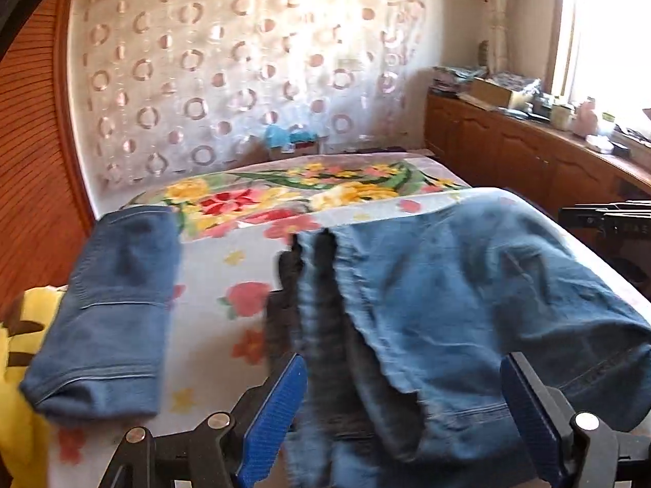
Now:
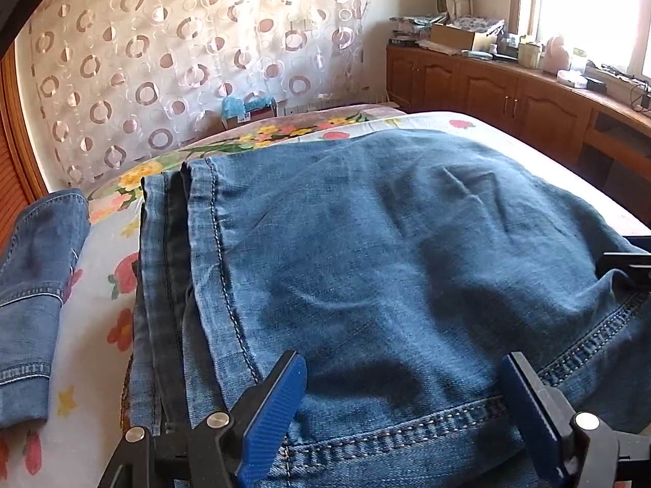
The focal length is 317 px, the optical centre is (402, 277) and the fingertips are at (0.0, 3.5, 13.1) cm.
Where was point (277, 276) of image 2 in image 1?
[406, 323]
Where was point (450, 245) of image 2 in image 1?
[511, 313]
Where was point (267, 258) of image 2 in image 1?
[397, 310]
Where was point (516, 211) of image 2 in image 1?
[554, 287]
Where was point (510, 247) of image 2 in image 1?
[548, 315]
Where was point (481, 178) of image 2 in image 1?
[532, 259]
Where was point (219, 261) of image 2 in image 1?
[366, 310]
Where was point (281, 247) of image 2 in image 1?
[406, 305]
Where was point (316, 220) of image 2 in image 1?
[427, 287]
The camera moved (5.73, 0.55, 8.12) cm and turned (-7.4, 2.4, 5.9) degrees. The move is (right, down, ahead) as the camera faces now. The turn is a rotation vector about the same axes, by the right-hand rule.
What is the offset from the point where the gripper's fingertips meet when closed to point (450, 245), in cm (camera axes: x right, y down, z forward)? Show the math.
Match in image 1: (511, 313)
Lens distortion: too large to triangulate
Depth by eye ~ 15.1 cm
Right of the camera = (x - centre x) * depth / focal length = (450 - 402) * 15.1 / 317 = 2.3 cm
Down from the camera = (y - centre y) * depth / focal length = (245 - 277) * 15.1 / 317 = -1.5 cm
Offset = (right, down, depth) - fingertips = (2.3, -1.5, 15.1) - (0.0, 3.5, 13.1) = (2.3, -5.0, 2.0) cm
Between the fingers? no
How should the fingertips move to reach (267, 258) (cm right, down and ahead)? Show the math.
Match in image 1: (397, 310)
Lens distortion: too large to triangulate
Depth by eye ~ 14.3 cm
Right of the camera ~ -6.5 cm
Down from the camera ~ -0.9 cm
Offset = (right, down, depth) - fingertips = (-6.5, -0.9, 14.3) - (0.0, 3.5, 13.1) = (-6.5, -4.4, 1.2) cm
Between the fingers? no
